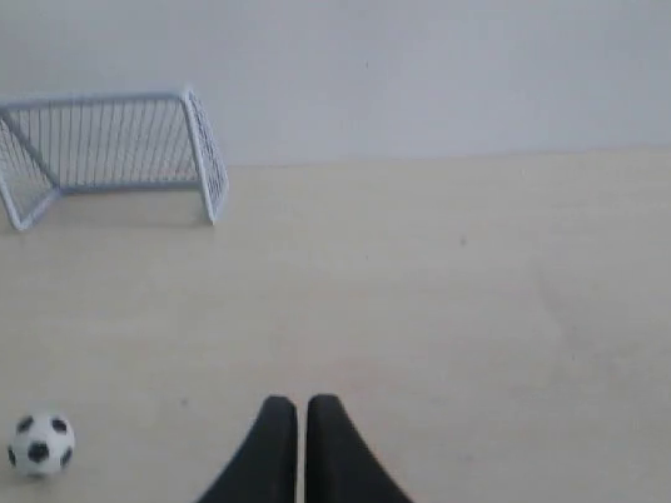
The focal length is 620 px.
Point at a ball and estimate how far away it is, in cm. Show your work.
Position in the image: (41, 447)
Opposite edges: (41, 413), (41, 477)
Size in the image = 477 − 413 = 64 px
Actual size ≈ 3.5 cm
Depth = focal length × actual size ÷ size in the image = 620 × 3.5 ÷ 64 = 33.9 cm
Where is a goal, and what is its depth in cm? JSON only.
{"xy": [53, 147], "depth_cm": 67.8}
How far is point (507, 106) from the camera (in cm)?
63.4
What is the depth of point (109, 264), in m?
0.55
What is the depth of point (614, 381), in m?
0.38
